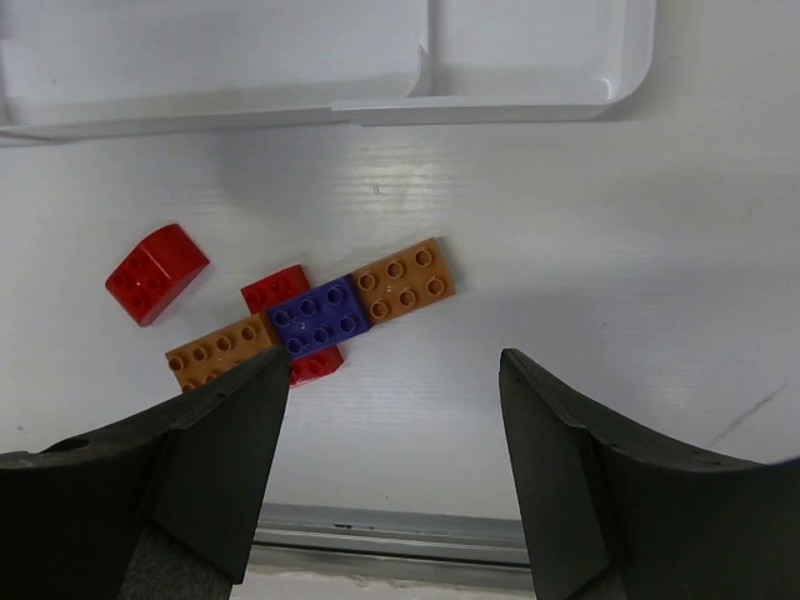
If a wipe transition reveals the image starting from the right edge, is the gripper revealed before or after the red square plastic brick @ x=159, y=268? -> before
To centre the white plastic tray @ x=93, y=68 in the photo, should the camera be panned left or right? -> left
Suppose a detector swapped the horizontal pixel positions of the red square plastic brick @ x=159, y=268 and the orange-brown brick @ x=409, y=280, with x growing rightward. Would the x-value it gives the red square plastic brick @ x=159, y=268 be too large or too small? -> too large
